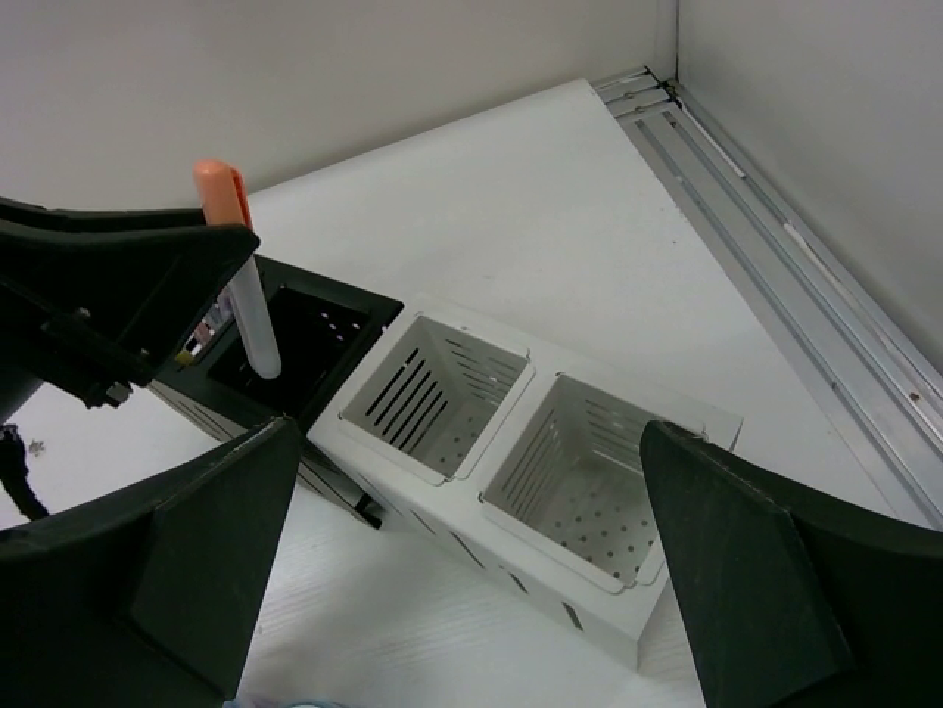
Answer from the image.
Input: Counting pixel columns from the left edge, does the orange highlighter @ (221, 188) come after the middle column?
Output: No.
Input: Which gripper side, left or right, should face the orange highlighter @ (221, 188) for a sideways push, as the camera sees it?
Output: Left.
